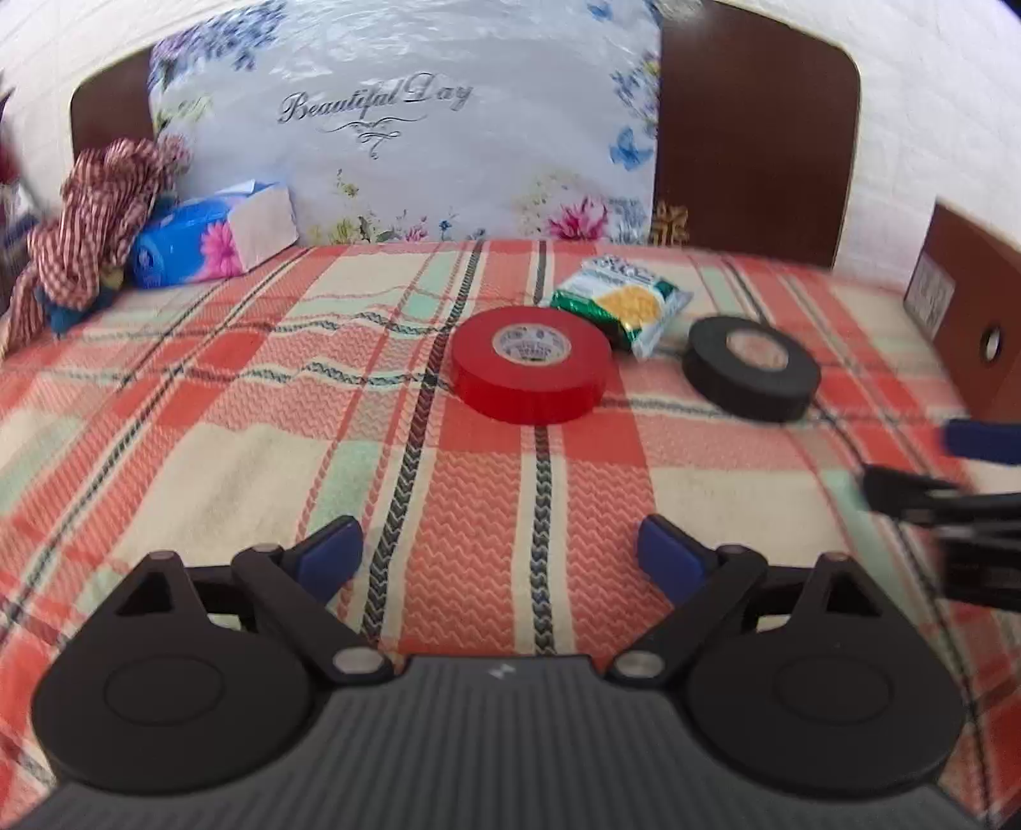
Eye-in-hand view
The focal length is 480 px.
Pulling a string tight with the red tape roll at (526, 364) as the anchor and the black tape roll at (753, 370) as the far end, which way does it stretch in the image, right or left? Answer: Right.
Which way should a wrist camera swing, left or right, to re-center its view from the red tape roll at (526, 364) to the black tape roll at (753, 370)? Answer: Right.
